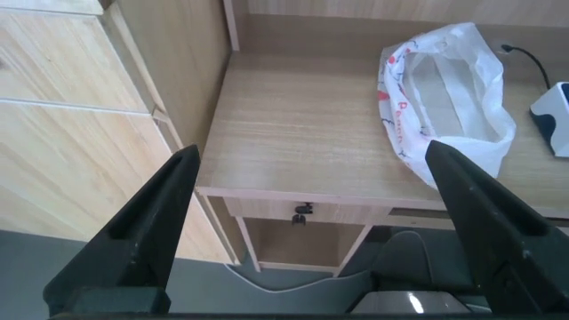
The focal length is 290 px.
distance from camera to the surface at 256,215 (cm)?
54.8cm.
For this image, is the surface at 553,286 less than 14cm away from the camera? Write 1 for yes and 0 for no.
1
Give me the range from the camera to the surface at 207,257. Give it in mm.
1013mm.
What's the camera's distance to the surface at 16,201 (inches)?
31.1in.
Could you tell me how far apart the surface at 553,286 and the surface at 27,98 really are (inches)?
20.4in.
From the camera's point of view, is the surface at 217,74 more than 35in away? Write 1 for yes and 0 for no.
0
